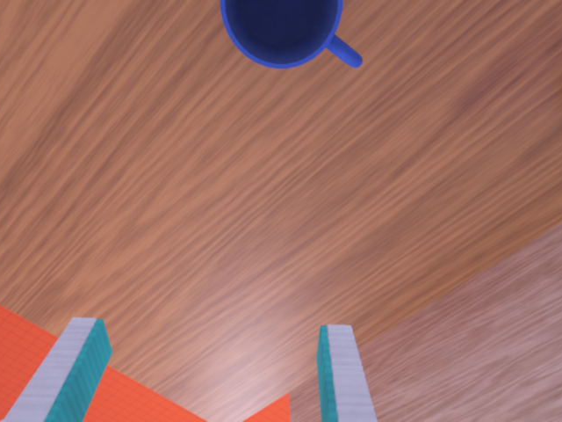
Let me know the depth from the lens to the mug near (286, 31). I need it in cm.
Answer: Its depth is about 34.4 centimeters.
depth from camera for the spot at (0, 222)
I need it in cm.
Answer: It's 44.0 centimeters away.
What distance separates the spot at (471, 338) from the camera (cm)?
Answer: Looks like 62.5 centimeters.
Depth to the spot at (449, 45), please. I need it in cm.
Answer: Depth: 35.6 centimeters.
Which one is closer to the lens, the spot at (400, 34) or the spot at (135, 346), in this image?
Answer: The closer one is the spot at (400, 34).
